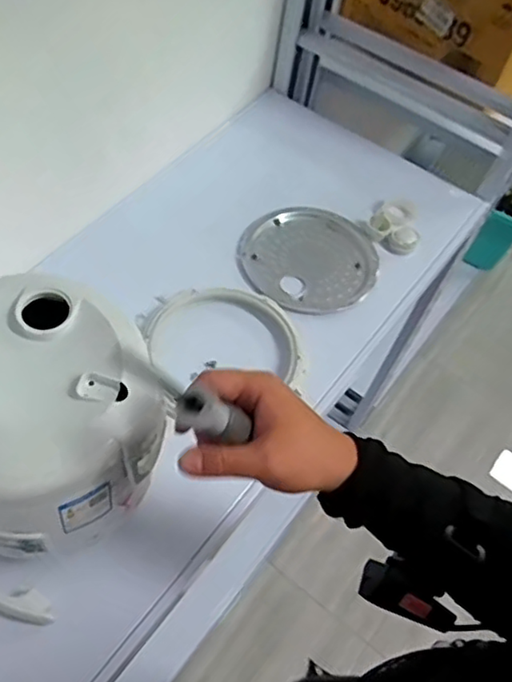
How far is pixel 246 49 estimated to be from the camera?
39.81 inches

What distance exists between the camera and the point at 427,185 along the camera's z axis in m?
1.047

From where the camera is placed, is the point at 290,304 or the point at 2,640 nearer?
the point at 2,640

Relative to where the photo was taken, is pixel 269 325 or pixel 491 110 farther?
pixel 491 110

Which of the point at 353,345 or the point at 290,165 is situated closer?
the point at 290,165

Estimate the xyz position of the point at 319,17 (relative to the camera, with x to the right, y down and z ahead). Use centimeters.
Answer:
(10.1, -52.8, 105.0)

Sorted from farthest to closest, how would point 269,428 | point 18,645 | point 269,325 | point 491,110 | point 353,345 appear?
1. point 353,345
2. point 491,110
3. point 269,325
4. point 18,645
5. point 269,428

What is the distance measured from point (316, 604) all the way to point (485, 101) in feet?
3.993

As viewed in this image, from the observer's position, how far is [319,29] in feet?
3.474

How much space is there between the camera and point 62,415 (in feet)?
1.507

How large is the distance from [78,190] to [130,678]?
97.6 centimetres

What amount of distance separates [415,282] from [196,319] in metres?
0.660

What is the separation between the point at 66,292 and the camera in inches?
20.48

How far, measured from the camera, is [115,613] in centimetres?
61.1

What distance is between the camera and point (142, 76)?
0.999m

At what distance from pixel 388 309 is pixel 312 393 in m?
0.391

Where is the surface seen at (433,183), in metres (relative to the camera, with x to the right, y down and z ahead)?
(0.282, -0.252, 1.037)

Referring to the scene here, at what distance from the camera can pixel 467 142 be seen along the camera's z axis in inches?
42.11

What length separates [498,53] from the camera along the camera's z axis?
1058 mm

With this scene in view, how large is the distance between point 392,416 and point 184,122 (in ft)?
4.428

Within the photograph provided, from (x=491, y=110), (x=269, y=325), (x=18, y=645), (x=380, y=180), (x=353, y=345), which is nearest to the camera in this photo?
(x=18, y=645)

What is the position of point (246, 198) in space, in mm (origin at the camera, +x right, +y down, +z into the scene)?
(-20, -260, 1155)

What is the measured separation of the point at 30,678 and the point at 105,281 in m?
0.746
